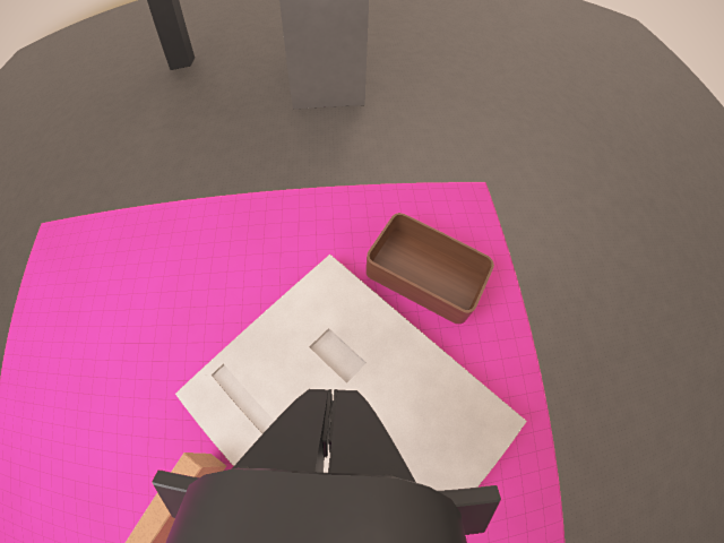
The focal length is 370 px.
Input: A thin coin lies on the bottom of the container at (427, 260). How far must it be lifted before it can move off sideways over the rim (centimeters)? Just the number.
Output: 2.3
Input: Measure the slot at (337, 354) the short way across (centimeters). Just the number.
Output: 2.0
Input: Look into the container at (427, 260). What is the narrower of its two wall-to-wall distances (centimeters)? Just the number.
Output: 5.1
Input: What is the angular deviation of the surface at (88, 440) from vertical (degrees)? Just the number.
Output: 90
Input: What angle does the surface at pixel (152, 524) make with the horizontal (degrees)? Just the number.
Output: 0
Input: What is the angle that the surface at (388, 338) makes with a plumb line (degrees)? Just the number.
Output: 90
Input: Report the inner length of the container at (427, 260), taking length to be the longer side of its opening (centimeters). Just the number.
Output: 8.8
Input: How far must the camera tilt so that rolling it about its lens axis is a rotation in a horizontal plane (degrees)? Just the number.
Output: 28
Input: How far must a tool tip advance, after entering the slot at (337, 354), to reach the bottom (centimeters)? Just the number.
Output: 0.5
